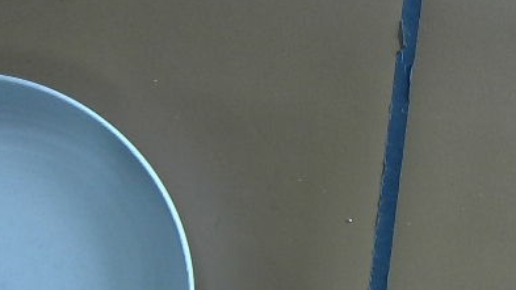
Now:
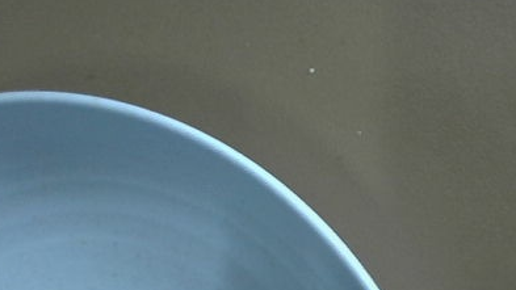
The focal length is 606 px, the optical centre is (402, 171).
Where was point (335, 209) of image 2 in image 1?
[158, 153]
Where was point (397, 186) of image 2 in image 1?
[191, 147]
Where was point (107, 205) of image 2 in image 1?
[33, 135]
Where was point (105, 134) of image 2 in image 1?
[38, 100]
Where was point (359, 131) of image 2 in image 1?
[175, 116]
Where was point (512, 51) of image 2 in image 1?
[257, 90]
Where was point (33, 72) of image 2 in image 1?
out of view
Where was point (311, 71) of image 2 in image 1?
[154, 81]
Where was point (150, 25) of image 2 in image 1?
[66, 39]
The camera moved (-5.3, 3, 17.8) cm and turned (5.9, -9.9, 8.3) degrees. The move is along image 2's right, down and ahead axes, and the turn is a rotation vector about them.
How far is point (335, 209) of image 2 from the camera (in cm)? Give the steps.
In image 1: (158, 153)
Lens distortion: small
Corrected for the turn = (158, 153) rotated by (-5.9, 9.9, -8.3) degrees = (276, 241)
Parallax in x = 276 - 335 = -59 px
Pixels from centre = 276 - 402 = -126 px
Depth = (focal length * move right - pixels from centre * move ahead) / parallax = (606 * (-5.3) - (-126) * 17.8) / (-59) = (-3211.8 - (-2242.8)) / (-59) = -969 / (-59) = 16.4 cm
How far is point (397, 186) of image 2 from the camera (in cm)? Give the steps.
In image 1: (191, 147)
Lens distortion: small
Corrected for the turn = (191, 147) rotated by (-5.9, 9.9, -8.3) degrees = (305, 231)
Parallax in x = 305 - 397 = -92 px
Pixels from centre = 305 - 402 = -97 px
Depth = (focal length * move right - pixels from centre * move ahead) / parallax = (606 * (-5.3) - (-97) * 17.8) / (-92) = (-3211.8 - (-1726.6)) / (-92) = -1485.2 / (-92) = 16.1 cm
